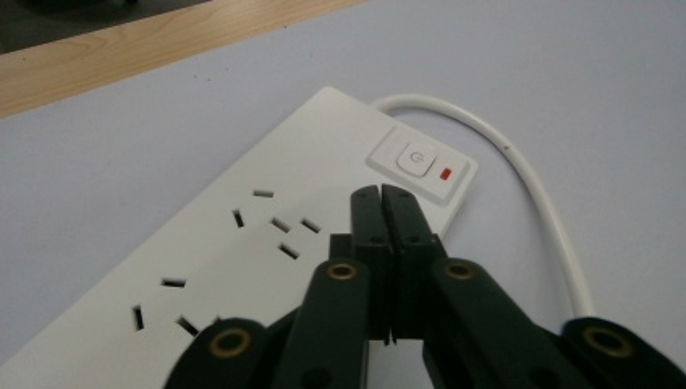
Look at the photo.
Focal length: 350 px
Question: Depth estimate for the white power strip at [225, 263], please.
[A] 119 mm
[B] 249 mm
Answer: [A]

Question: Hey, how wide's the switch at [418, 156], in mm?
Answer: 12 mm

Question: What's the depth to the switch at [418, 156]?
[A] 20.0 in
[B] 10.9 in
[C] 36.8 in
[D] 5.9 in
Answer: [D]

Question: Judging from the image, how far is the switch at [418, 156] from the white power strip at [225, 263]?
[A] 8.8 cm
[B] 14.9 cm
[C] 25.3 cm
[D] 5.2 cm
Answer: [A]

